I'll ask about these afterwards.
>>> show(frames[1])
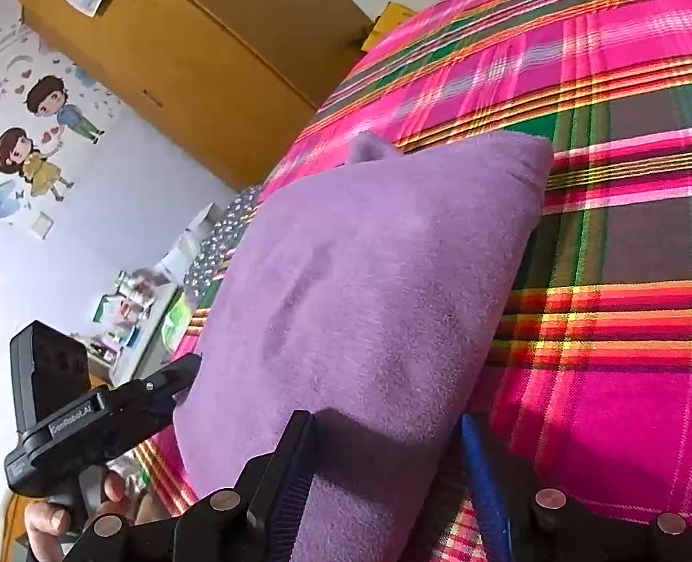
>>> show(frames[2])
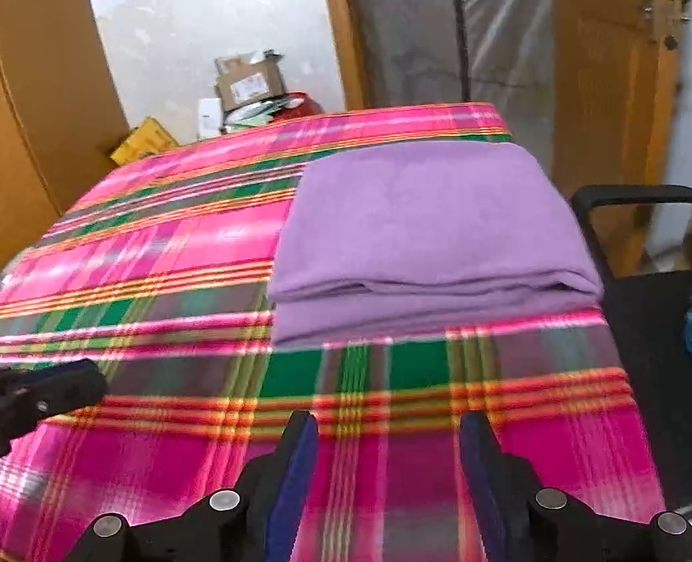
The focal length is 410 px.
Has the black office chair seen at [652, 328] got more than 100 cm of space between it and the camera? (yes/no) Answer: No.
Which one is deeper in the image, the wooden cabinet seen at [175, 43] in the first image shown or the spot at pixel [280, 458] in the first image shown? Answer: wooden cabinet seen at [175, 43] in the first image shown
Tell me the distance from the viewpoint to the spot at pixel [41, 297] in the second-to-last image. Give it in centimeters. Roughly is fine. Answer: 135
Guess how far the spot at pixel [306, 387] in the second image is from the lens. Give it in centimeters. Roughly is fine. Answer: 24
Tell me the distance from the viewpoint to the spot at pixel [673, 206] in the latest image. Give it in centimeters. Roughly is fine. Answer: 84
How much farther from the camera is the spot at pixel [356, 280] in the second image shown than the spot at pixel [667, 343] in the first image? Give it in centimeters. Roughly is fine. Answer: 16
